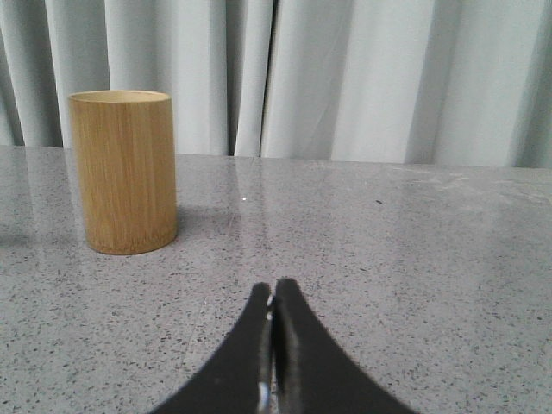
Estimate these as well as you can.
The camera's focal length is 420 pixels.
Give the pixel coordinates of a bamboo holder. If it isn't there, say 'null'.
Answer: (125, 171)
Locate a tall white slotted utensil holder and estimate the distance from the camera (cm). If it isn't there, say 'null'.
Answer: null
The spot at pixel (39, 119) is how far from the camera?
Answer: About 69.9 cm
What is the distance between the camera and the spot at pixel (519, 85)?
Answer: About 65.1 cm
